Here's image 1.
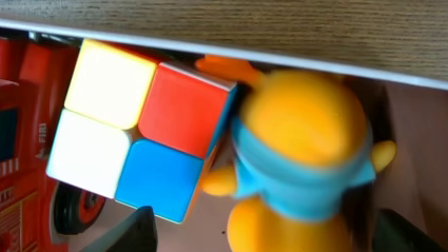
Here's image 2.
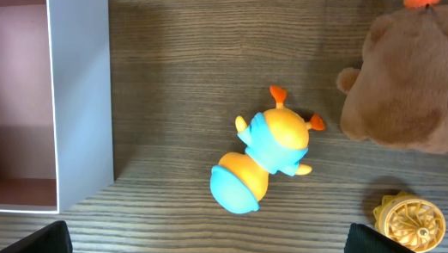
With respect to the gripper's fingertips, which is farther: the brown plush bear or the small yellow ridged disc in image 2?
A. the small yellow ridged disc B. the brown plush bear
A
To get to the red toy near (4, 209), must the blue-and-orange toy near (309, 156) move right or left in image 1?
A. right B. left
B
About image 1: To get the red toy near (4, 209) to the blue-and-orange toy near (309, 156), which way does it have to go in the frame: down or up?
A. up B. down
A
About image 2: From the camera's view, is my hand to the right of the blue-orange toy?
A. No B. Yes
A
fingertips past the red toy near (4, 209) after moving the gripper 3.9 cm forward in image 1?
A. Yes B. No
A
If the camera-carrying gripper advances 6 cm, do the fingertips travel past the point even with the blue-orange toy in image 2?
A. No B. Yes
A
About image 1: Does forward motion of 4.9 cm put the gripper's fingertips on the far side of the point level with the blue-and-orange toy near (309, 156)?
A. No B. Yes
B
